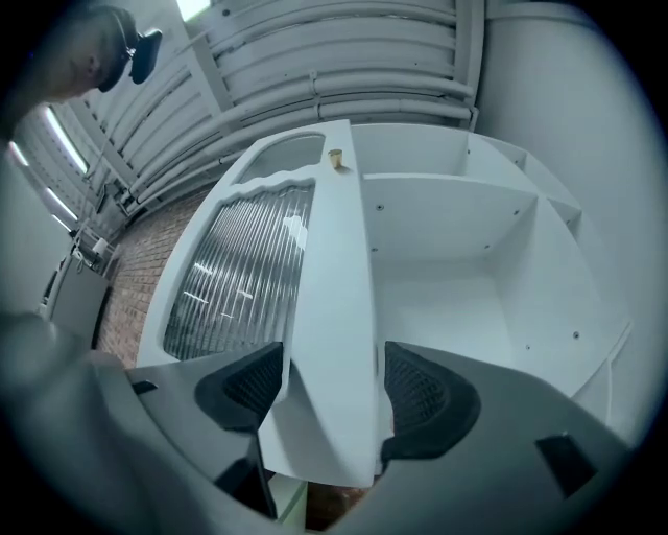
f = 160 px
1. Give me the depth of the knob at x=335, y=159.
Around 0.196 m
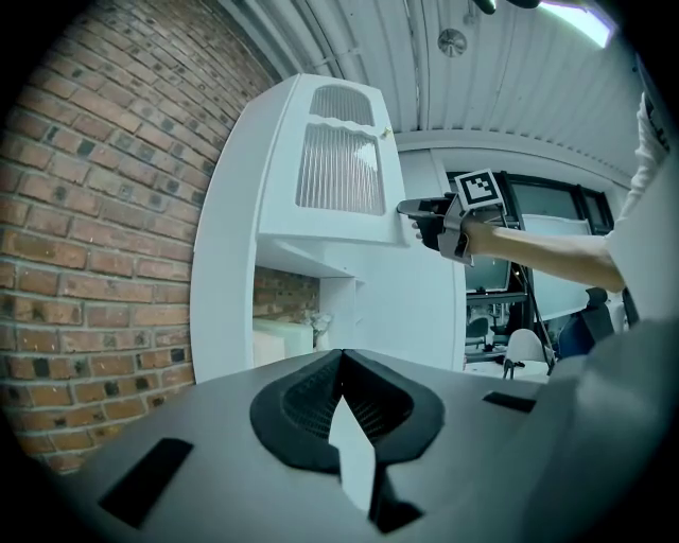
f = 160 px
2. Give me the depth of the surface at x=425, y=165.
Around 1.419 m
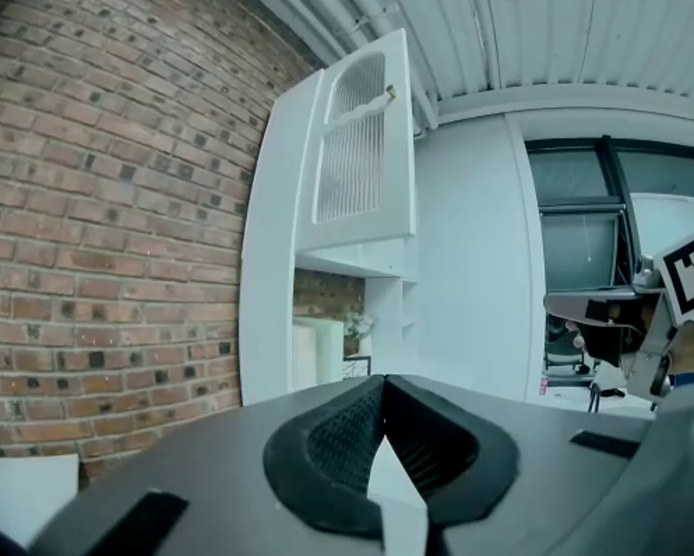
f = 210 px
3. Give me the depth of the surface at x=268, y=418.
Around 0.073 m
